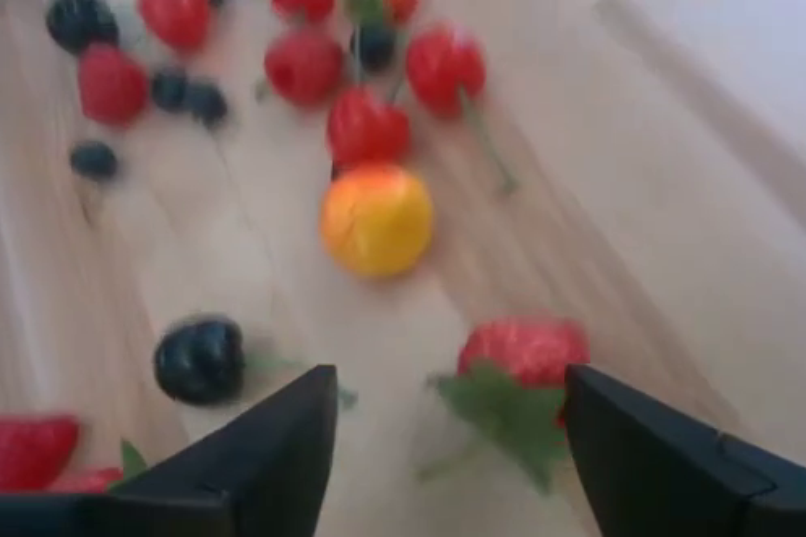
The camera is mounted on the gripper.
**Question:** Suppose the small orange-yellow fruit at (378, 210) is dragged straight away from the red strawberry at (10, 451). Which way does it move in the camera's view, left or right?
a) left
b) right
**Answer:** b

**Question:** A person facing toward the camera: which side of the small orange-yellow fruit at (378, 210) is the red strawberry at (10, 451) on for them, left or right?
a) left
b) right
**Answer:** b

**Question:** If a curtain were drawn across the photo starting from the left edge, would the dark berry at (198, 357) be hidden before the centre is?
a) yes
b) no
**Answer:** a

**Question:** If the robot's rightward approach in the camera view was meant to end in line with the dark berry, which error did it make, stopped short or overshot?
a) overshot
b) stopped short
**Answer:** a

